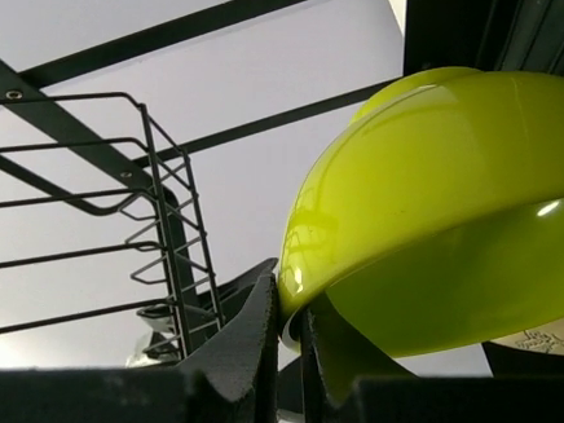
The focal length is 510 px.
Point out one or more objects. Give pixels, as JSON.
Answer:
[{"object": "green bowl", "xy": [481, 219]}]

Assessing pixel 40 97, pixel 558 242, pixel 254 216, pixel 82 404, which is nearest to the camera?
pixel 82 404

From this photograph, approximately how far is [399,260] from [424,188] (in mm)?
93

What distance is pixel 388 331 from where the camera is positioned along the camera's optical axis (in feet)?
0.581

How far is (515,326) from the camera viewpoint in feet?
0.571

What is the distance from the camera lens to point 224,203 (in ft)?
2.391

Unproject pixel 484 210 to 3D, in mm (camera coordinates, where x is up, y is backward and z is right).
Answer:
(0, -83, 34)

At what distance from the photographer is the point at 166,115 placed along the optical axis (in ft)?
2.533

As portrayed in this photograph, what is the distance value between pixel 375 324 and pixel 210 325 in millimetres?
185

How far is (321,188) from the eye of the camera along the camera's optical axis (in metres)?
0.114

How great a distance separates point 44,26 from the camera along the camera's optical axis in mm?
672

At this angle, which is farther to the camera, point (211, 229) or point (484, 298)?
point (211, 229)

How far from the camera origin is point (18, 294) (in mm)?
745

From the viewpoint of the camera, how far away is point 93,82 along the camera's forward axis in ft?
2.617

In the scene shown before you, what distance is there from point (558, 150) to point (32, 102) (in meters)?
0.198

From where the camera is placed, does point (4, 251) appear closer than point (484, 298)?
No

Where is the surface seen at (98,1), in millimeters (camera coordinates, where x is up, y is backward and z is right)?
(269, -657, -235)

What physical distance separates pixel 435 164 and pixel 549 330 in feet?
0.525
